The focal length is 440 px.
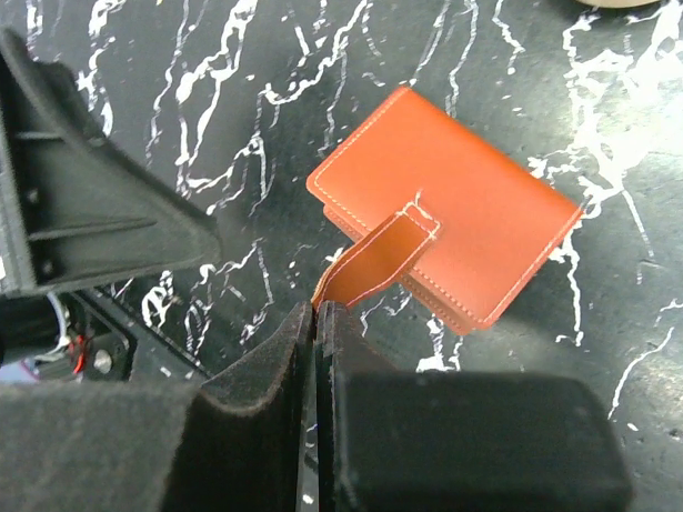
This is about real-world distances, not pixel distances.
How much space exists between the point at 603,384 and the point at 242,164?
0.773 ft

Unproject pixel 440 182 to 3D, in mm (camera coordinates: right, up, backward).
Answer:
(44, 33, -194)

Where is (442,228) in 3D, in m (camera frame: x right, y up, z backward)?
(0.044, 0.012, -0.189)

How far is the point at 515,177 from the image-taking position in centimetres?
19.1

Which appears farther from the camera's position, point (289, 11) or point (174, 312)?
point (174, 312)

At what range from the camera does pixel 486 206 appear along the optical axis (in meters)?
0.188

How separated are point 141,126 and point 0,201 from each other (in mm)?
178

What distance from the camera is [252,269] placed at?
291 millimetres

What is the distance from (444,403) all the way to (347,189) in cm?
17.1

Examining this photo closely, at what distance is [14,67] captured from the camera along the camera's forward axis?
0.159 metres

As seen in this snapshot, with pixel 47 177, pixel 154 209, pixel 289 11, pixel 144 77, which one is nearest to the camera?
pixel 47 177

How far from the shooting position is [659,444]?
19.4cm

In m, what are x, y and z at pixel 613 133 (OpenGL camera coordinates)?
(0.117, 0.052, -0.186)

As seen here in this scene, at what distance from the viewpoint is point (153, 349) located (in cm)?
35.8

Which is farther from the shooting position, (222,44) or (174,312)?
(174,312)

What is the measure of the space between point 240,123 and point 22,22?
0.259 m

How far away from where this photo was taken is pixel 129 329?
0.370 metres

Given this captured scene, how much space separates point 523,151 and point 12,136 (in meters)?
0.215

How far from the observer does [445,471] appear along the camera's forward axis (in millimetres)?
30

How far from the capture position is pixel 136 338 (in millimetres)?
367

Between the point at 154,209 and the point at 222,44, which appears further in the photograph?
the point at 222,44

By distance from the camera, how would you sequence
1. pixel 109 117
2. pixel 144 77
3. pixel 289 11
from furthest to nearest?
pixel 109 117 → pixel 144 77 → pixel 289 11

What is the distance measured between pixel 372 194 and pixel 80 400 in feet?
0.563
